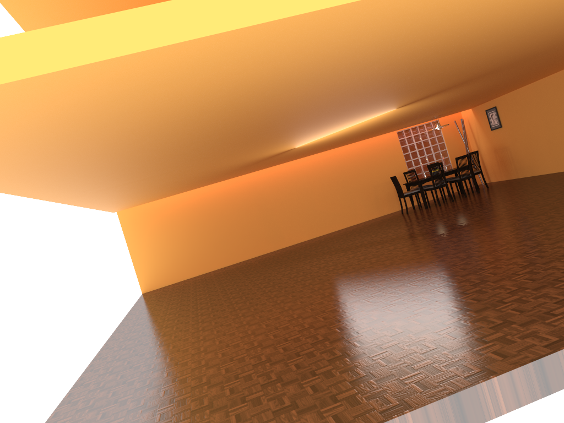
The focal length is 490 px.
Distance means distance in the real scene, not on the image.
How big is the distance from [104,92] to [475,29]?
7.93 feet

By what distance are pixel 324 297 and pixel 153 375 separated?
5.57 ft

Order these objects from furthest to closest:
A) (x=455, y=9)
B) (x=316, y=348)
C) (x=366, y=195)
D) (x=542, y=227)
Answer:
(x=366, y=195), (x=542, y=227), (x=316, y=348), (x=455, y=9)

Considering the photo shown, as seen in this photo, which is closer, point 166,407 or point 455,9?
point 455,9

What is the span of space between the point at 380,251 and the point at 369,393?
402cm

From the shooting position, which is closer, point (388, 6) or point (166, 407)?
point (388, 6)

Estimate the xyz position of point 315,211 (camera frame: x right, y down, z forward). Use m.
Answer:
(0.73, -0.01, 10.65)

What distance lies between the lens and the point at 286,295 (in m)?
5.29

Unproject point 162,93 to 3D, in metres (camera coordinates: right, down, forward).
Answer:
(-0.62, -0.61, 2.54)

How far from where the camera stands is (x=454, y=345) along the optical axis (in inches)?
102

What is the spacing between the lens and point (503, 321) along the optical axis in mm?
2715

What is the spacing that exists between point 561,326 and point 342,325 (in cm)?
151

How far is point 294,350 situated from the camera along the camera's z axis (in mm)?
3318

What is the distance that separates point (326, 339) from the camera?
11.0ft

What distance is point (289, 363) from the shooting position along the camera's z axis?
309 centimetres

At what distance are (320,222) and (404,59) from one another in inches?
286

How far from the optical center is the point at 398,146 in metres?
11.0

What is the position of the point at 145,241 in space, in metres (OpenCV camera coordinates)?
(-2.79, 0.61, 9.99)

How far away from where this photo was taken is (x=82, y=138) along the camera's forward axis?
9.73ft

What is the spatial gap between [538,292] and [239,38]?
92.0 inches

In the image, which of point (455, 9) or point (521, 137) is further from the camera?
point (521, 137)

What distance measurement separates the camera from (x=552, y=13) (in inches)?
137

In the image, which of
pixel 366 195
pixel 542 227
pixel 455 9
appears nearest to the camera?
pixel 455 9
